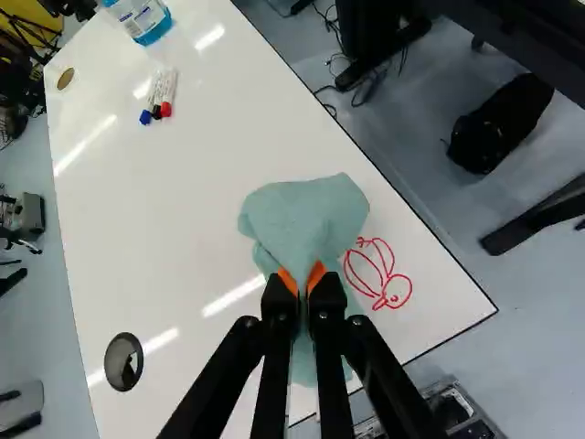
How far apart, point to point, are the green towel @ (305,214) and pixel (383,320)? 0.174 m
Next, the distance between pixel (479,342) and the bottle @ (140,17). 1.448 m
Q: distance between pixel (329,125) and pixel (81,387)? 1.895 m
